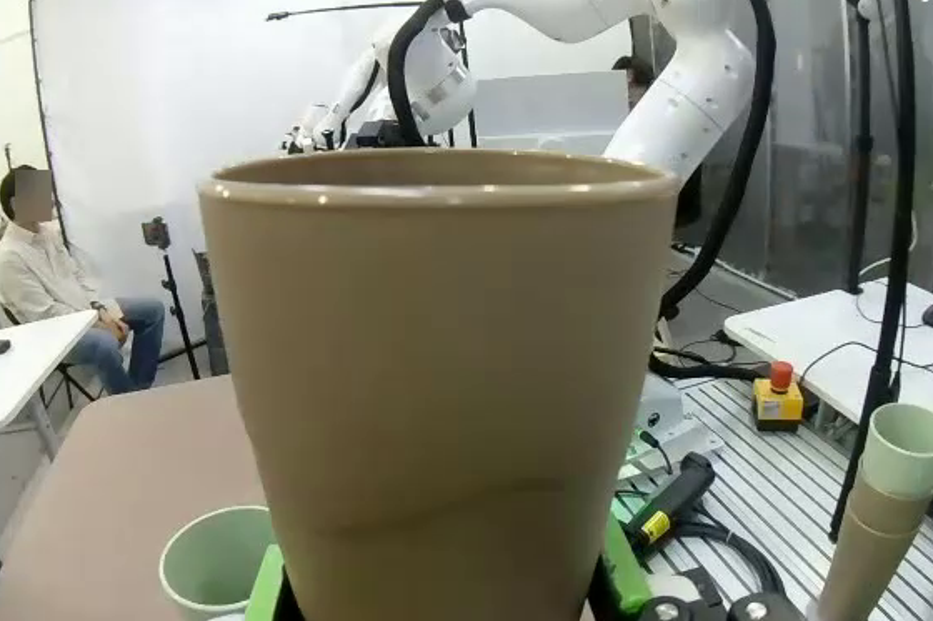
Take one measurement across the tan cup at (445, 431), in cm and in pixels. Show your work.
Real size: about 5.6 cm
Edges: (247, 431), (630, 431)
Size in pixels = 630 - 247 = 383 px
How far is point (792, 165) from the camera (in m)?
2.409
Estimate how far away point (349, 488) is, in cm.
7.6
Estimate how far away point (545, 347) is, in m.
0.068
